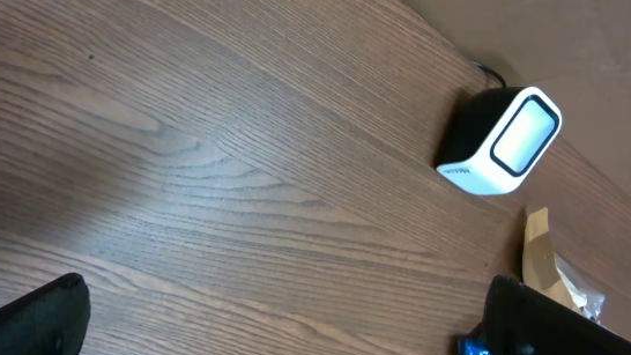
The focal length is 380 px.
**Question:** How far in front of the tool tip does the white barcode scanner sit along the gripper's axis, ignoring sideways offset?
**Answer:** 318 mm

**Question:** how far is the white barcode scanner off the gripper centerline, left or right?
**Answer:** Right 248 mm

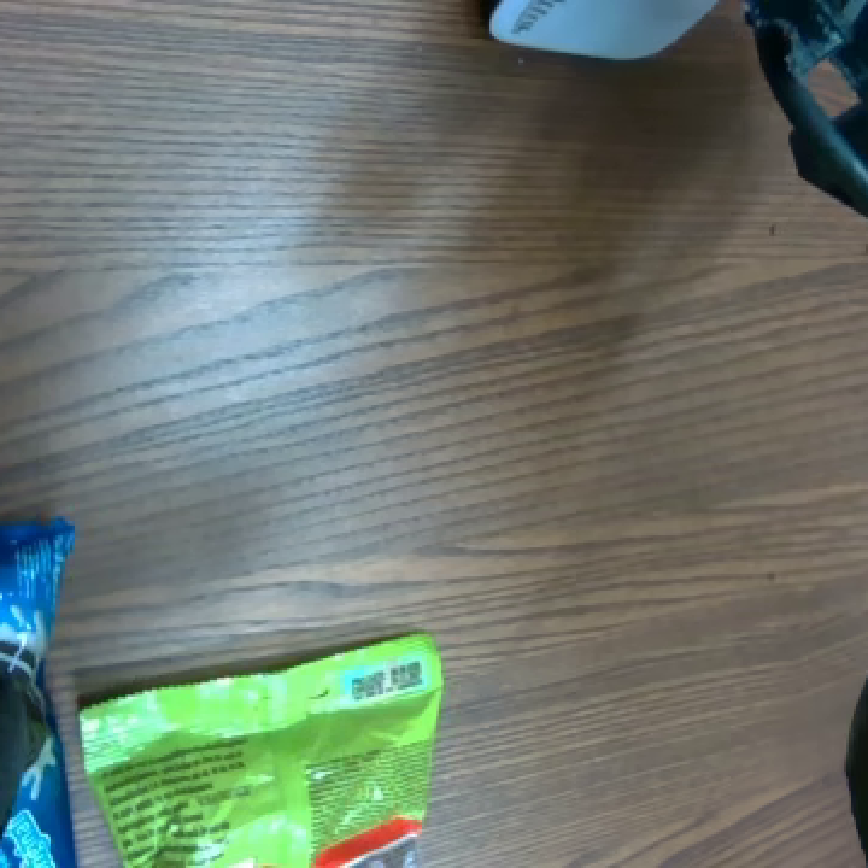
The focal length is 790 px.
**Question:** How far in front of the tool tip does the green snack packet sit along the gripper's axis, ignoring sideways offset?
**Answer:** 143 mm

**Question:** how far is the green snack packet off the gripper centerline, left or right?
**Answer:** Left 64 mm

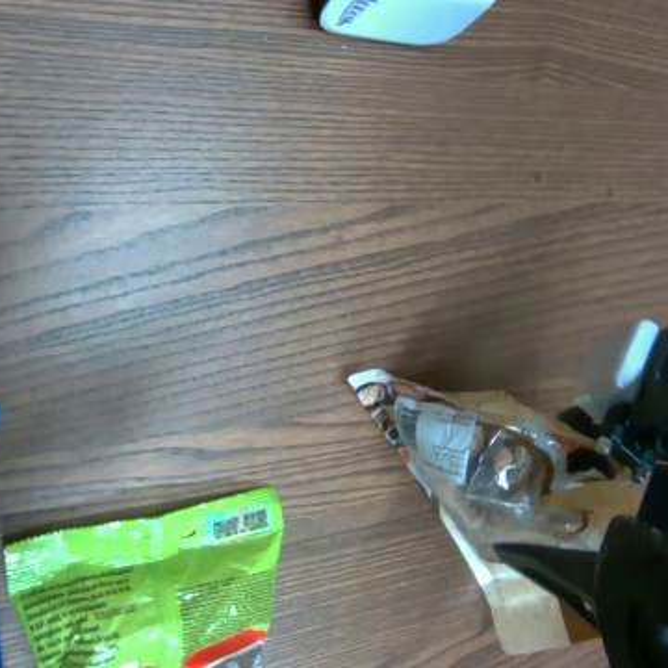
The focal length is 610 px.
**Question:** How far in front of the tool tip does the green snack packet sit along the gripper's axis, ignoring sideways offset?
**Answer:** 143 mm

**Question:** how far is the green snack packet off the gripper centerline, left or right?
**Answer:** Left 64 mm

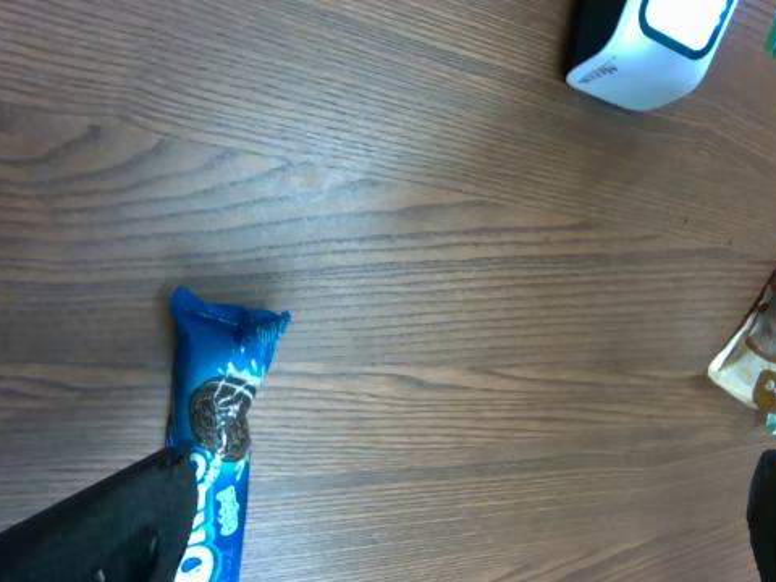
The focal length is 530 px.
**Question:** How far in front of the tool tip does the white barcode scanner sit along the gripper's axis, ignoring sideways offset?
**Answer:** 306 mm

**Question:** how far is the white barcode scanner off the gripper centerline, left or right?
**Answer:** Right 117 mm

